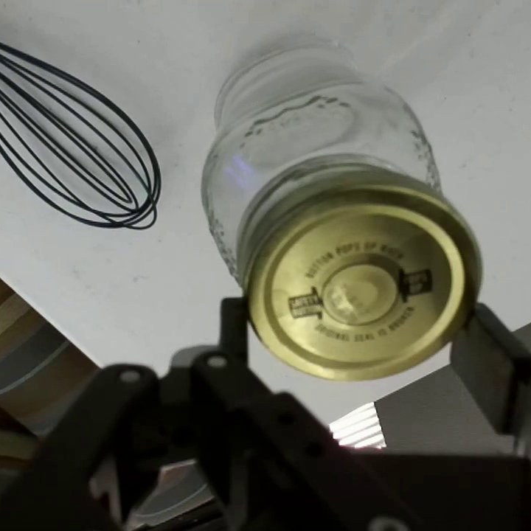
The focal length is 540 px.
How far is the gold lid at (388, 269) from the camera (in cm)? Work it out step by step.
True size ≈ 6.4 cm
Edges: (249, 304), (476, 247)
Apparent size = √((476 - 249)² + (304 - 247)²) = 234 px
Distance = focal length · true size / apparent size = 540 · 6.4 / 234 = 14.8 cm
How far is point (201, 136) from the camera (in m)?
0.313
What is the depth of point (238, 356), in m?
0.125
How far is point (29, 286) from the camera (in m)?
0.356
